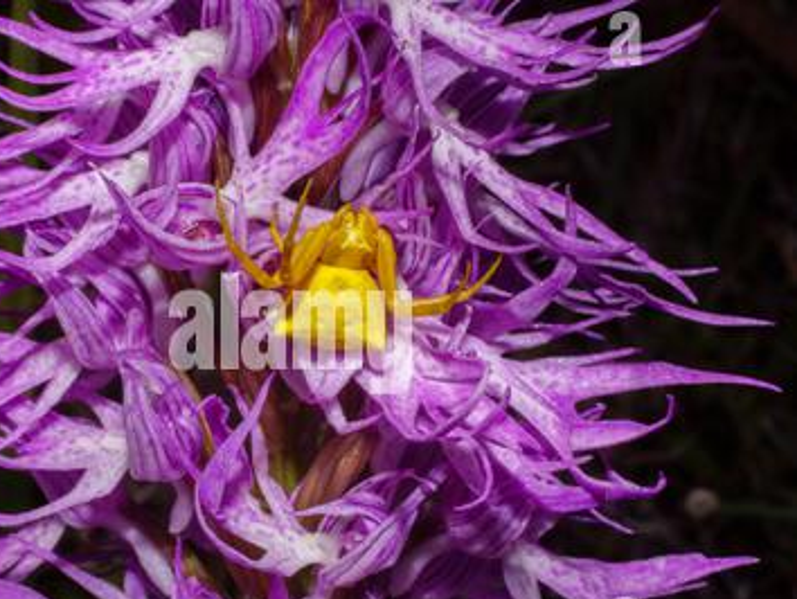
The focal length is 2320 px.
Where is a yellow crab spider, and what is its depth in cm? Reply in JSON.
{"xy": [341, 275], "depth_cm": 12.9}
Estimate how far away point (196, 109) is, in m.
0.130
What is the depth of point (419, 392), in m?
0.129
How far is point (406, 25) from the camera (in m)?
0.130
